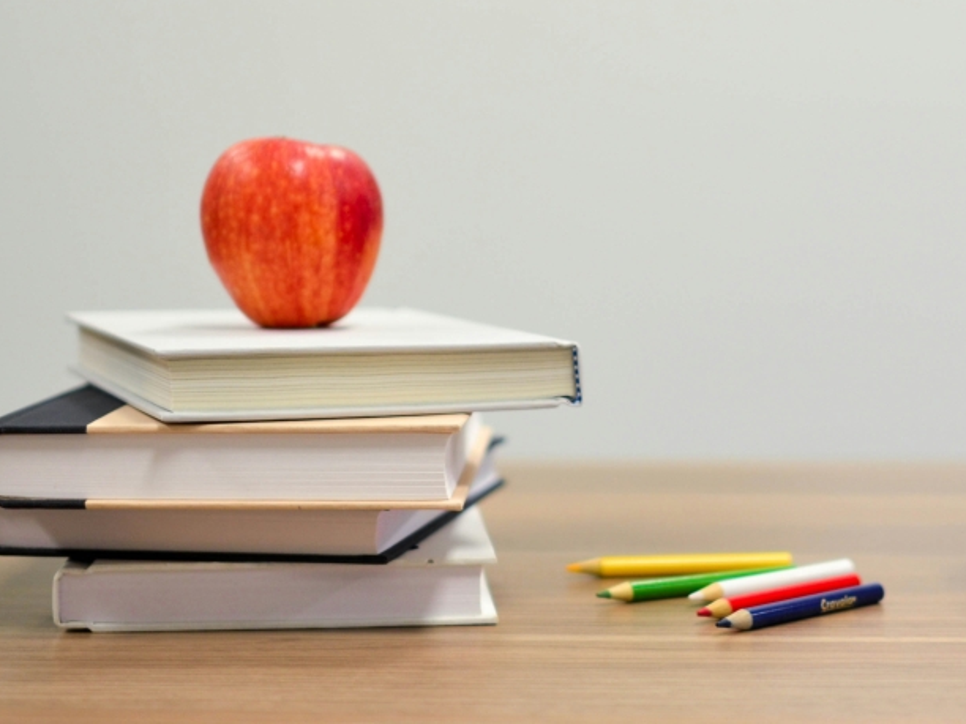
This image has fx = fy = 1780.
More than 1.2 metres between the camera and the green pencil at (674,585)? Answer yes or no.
No.
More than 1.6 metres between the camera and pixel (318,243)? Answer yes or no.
No.
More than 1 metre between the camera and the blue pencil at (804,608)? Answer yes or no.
No.
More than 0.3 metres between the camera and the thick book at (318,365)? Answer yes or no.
Yes.
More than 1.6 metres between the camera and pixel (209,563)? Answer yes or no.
No.
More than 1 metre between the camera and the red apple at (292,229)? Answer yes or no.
No.
